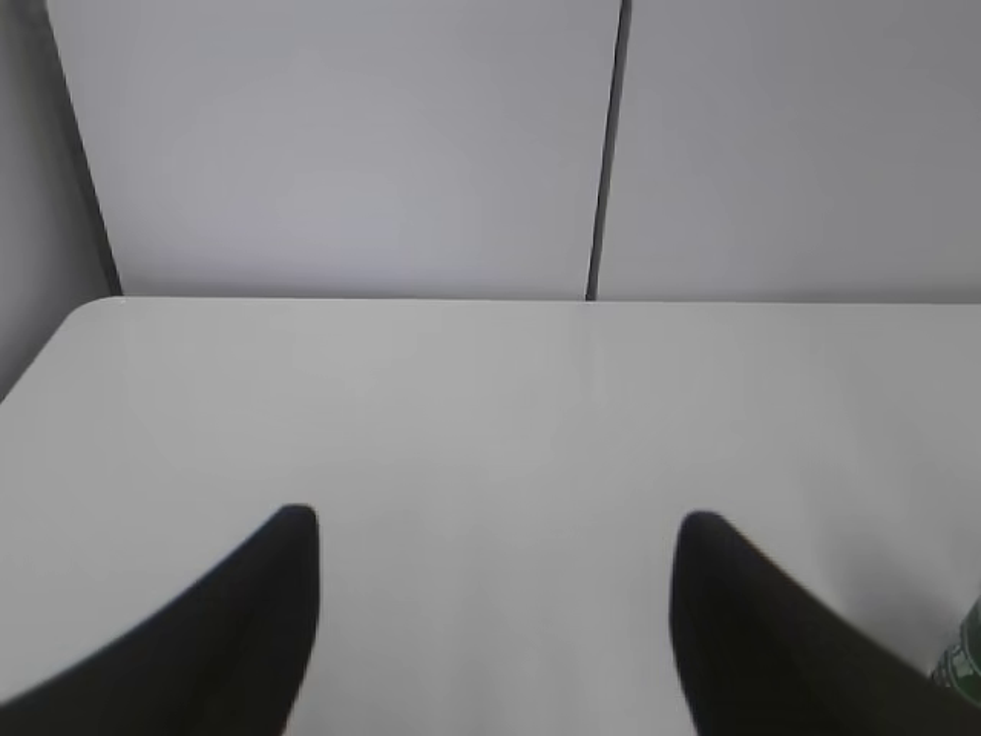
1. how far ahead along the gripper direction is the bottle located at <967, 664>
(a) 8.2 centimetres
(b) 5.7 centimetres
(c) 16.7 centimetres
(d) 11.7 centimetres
(d)
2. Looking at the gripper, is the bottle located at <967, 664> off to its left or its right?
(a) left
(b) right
(b)
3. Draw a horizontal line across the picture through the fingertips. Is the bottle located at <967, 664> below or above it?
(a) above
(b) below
(b)
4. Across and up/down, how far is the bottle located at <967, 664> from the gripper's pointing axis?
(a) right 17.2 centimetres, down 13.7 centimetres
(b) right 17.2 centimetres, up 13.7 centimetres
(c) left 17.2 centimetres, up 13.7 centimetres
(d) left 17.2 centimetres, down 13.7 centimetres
(a)
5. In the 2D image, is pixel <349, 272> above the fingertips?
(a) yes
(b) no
(a)
